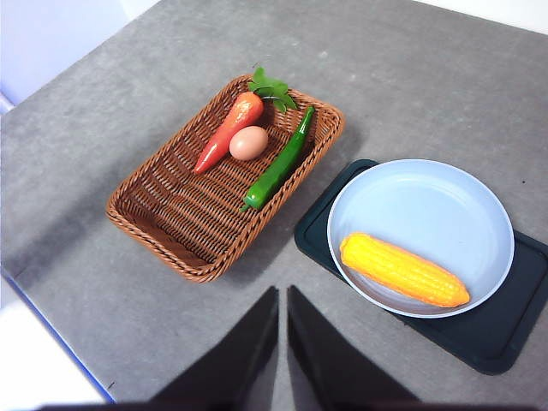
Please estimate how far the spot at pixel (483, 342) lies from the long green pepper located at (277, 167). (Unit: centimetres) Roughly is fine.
about 30cm

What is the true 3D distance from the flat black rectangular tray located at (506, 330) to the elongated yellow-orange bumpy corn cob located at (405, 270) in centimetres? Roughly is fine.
about 12cm

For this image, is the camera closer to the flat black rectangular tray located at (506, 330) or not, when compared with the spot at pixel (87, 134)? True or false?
true

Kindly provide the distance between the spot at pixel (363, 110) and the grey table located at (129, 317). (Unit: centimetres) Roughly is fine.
about 43cm

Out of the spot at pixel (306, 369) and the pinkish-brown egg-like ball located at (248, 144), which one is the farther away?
the pinkish-brown egg-like ball located at (248, 144)

